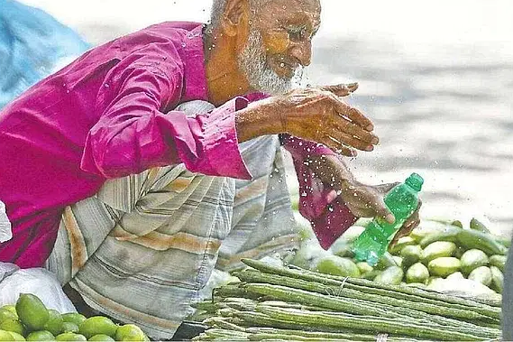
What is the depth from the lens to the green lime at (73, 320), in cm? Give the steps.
Edge pixels: (61, 314), (85, 320)
Actual size across the line of sight: about 7.7 cm
Size in pixels = sqrt((85 - 61)^2 + (320 - 314)^2) = 25 px
Focal length: about 2070 px
Distance = focal length * actual size / size in pixels = 2070 * 7.7 / 25 = 637.6 cm
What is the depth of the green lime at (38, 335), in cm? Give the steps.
Edge pixels: (26, 337), (55, 337)
Actual size across the line of sight: about 8.8 cm
Size in pixels = 55 - 26 = 29 px
Distance = focal length * actual size / size in pixels = 2070 * 8.8 / 29 = 628.1 cm
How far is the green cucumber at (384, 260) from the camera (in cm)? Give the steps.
Edge pixels: (374, 266), (397, 266)
Actual size across the line of sight: about 8.0 cm
Size in pixels = 397 - 374 = 23 px
Distance = focal length * actual size / size in pixels = 2070 * 8.0 / 23 = 720.0 cm
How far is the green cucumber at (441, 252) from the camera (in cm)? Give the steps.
Edge pixels: (421, 255), (455, 245)
Actual size across the line of sight: about 12.2 cm
Size in pixels = sqrt((455 - 421)^2 + (255 - 245)^2) = 35 px
Distance = focal length * actual size / size in pixels = 2070 * 12.2 / 35 = 721.5 cm
